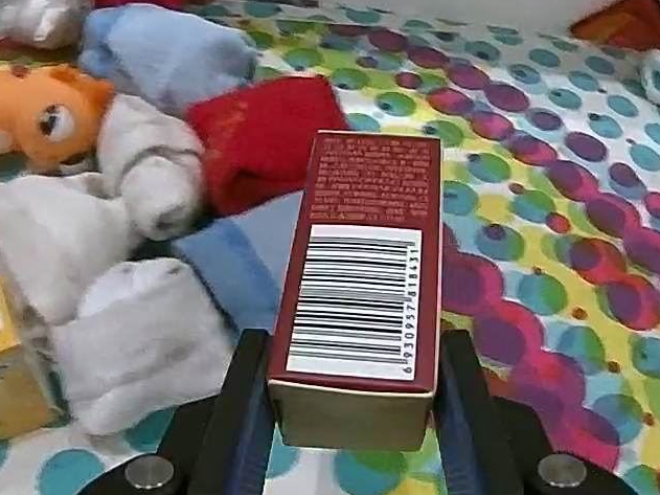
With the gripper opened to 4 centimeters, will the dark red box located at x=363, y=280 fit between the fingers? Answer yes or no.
yes
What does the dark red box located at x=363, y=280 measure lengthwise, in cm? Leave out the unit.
6.6
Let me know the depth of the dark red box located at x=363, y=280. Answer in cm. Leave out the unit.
11.6
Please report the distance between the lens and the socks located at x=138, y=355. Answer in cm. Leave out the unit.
18.6
